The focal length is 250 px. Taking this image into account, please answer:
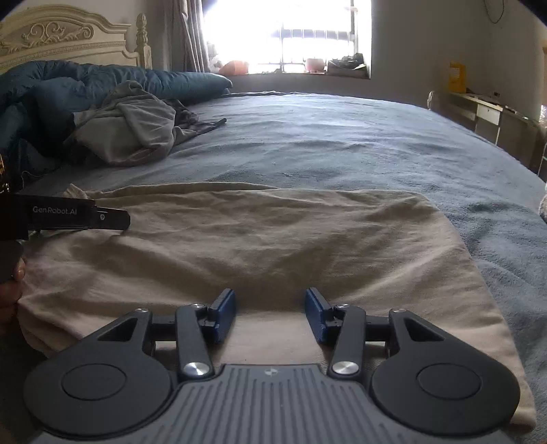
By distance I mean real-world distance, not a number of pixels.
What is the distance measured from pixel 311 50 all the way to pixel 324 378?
9.218 feet

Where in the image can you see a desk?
[485,108]

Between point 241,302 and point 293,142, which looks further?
point 293,142

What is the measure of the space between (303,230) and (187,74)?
1.253 meters

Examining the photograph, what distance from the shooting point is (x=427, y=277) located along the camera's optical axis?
141 mm

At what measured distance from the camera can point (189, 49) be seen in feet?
4.999

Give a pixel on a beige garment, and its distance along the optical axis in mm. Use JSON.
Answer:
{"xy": [245, 239], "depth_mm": 186}

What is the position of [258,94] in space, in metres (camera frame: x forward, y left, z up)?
(1.213, 0.076, 0.749)

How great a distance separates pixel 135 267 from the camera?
6.38 inches

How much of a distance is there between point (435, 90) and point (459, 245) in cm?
214.7

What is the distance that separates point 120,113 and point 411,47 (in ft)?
6.805

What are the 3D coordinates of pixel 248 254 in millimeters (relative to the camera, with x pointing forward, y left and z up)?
(170, 17, -13)

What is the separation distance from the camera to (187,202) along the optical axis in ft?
0.736

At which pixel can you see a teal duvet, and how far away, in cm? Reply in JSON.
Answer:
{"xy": [102, 81], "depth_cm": 63.8}

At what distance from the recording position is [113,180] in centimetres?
36.6

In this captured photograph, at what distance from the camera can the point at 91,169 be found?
0.441m

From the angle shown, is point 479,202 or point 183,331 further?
point 479,202

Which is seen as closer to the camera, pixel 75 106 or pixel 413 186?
pixel 413 186

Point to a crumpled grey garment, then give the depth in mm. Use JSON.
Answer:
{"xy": [136, 125], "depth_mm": 501}

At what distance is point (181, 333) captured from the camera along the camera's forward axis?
73mm

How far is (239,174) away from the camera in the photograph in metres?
0.320
